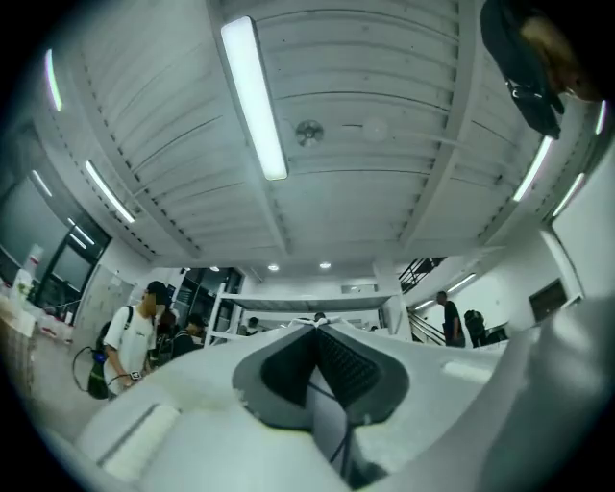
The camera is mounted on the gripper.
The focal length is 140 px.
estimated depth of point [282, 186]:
59 in
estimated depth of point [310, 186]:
59 in
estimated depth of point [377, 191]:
60 in
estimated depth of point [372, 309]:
71 in
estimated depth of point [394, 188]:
58 in
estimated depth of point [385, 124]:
29 in
